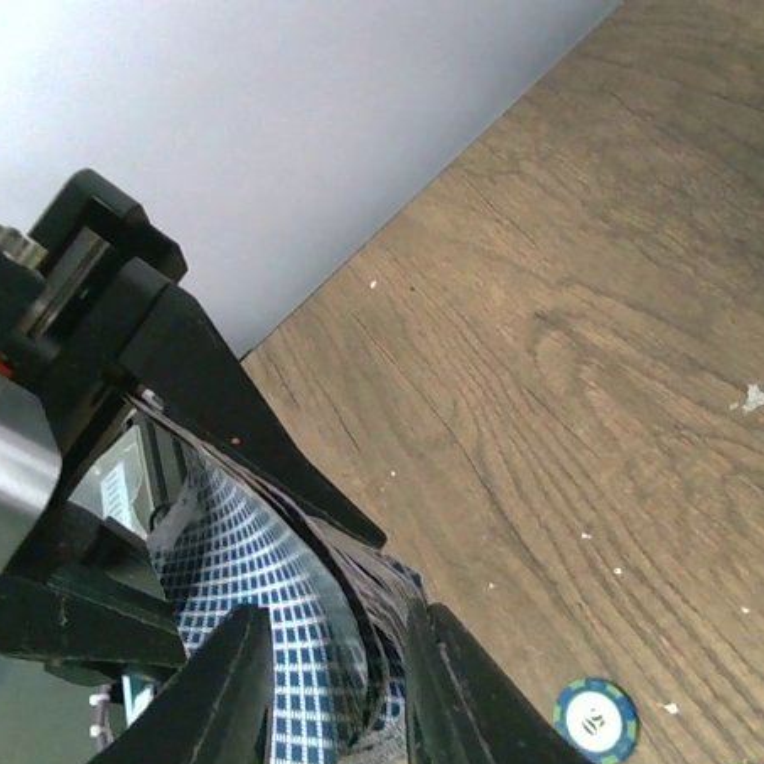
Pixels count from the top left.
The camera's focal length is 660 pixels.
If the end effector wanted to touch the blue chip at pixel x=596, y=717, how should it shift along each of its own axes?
Using the gripper's own axes, the move from the fingertips to the blue chip at pixel x=596, y=717 is 5.0 inches right, 8.0 inches down and 6.1 inches forward.
